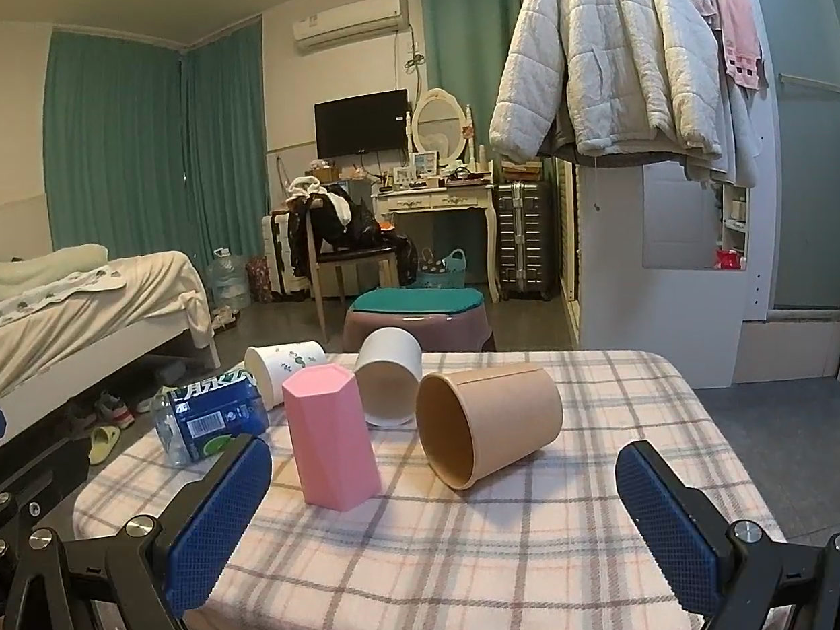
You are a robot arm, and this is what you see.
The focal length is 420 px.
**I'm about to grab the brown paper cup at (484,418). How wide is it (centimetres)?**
7.4 cm

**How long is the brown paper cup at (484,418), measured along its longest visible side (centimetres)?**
11.5 cm

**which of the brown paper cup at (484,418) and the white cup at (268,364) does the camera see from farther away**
the white cup

